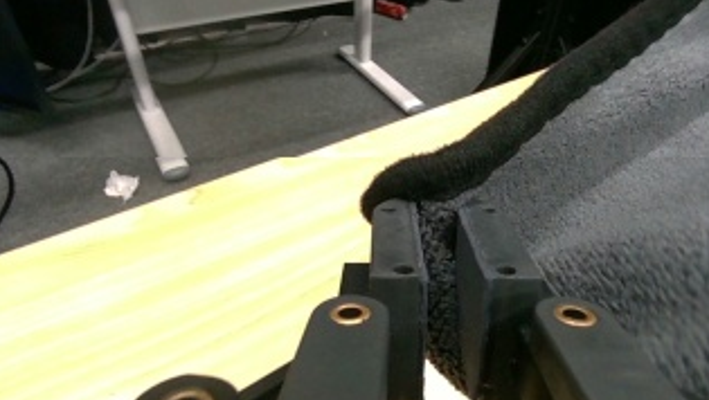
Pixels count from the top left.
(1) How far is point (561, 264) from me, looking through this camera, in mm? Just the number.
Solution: 107
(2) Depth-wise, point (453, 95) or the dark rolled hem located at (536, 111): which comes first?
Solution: dark rolled hem located at (536, 111)
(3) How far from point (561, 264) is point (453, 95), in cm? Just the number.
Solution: 167.7
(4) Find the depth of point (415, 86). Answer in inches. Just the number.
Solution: 68.7
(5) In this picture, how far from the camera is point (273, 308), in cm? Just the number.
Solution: 28.7
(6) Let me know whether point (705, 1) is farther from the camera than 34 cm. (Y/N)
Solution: N
